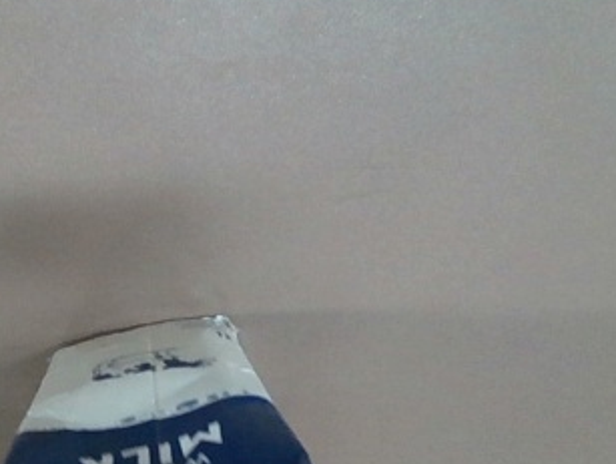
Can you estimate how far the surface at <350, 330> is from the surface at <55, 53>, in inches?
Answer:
approx. 6.1 inches
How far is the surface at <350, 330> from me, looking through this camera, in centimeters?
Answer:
approx. 31.5 centimeters
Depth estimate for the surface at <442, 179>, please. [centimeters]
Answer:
approx. 31.2 centimeters
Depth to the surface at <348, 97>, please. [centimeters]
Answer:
approx. 30.0 centimeters
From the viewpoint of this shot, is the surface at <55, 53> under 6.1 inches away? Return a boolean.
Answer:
false
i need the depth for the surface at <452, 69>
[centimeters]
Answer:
approx. 30.6 centimeters
